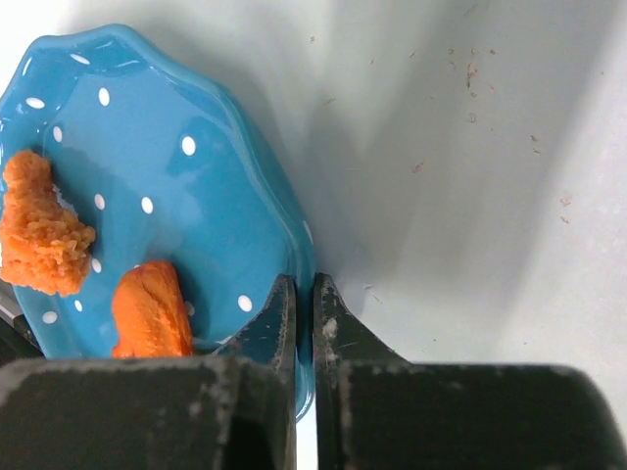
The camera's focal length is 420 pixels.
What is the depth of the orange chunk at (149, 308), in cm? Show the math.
Physical span ≈ 3.2 cm
Edge pixels: (111, 310), (188, 308)
Span in the image = √((188 - 111)² + (310 - 308)²) = 77 px
Depth = focal length · physical span / span in the image = 420 · 3.2 / 77 = 17.5 cm
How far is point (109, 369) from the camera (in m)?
0.034
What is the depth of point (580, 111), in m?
0.103
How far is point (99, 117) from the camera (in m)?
0.186
